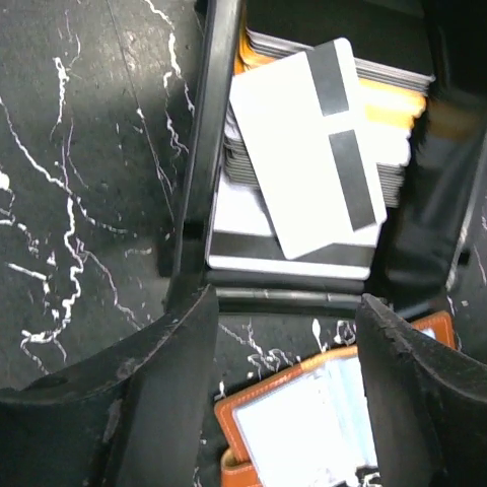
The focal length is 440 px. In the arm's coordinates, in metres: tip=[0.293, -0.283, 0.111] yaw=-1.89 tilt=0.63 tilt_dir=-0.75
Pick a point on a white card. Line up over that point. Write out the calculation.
White card: pixel (296, 106)
Spot straight below the gripper: (245, 244)
Offset right in the picture ≈ 0.022 m
Offset up in the picture ≈ 0.063 m
Picture right, in the arm's axes = (cos(yaw), sin(yaw)) = (cos(-1.89), sin(-1.89)) = (-0.314, -0.949)
Picture up, in the arm's axes = (-sin(yaw), cos(yaw)) = (0.949, -0.314)
Move = offset right · picture right + offset up · picture up = 0.022 · (-0.314, -0.949) + 0.063 · (0.949, -0.314) = (0.053, -0.041) m
Target = tip + move = (0.293, -0.283) + (0.053, -0.041) = (0.346, -0.324) m
Distance to move = √(0.053² + (-0.041)²) = 0.067 m
Lined up before moving (within 0.02 m)? 0.067 ≥ 0.02, so no
